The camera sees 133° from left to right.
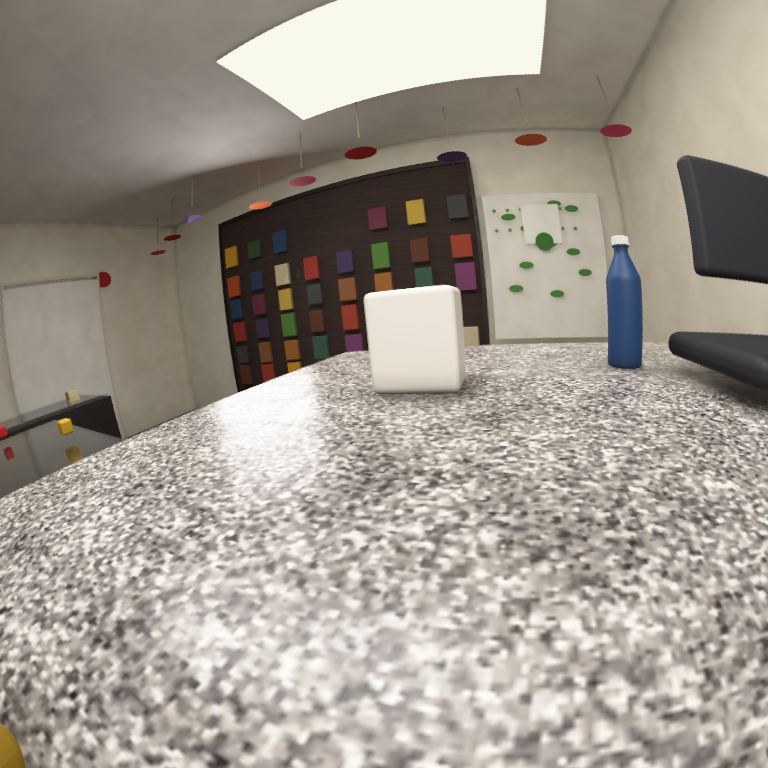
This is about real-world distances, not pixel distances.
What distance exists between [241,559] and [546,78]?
315.4 centimetres

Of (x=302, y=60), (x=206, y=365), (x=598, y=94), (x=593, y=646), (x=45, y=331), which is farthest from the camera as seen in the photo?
(x=206, y=365)

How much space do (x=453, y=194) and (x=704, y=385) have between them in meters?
3.11

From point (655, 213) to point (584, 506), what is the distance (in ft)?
9.52

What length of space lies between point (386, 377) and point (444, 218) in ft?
9.77

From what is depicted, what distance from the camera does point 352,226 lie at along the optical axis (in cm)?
323.3

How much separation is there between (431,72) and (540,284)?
2.10 metres

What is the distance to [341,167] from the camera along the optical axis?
10.428 ft

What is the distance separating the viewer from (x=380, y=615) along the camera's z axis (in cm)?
12.0

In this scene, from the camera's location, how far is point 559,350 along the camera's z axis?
0.73 metres

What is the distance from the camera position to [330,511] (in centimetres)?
20.6

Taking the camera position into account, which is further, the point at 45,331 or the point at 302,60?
the point at 45,331

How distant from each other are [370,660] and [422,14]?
8.019 feet

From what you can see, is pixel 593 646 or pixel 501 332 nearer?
pixel 593 646

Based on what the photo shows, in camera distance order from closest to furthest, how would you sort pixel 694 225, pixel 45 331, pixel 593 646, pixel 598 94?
pixel 593 646 < pixel 694 225 < pixel 598 94 < pixel 45 331

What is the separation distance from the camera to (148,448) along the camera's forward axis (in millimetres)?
337

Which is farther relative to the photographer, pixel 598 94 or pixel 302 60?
pixel 598 94

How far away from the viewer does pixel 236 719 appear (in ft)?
0.21

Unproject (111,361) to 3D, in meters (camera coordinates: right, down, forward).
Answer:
(-3.642, -0.301, 3.384)

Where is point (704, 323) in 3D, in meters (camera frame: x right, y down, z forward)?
(2.007, -0.379, 1.362)

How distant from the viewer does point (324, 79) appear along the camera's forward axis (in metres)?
1.66

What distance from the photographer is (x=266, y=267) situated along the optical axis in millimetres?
3688

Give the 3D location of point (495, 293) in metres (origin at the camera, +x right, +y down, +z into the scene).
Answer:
(1.063, -0.862, 2.964)
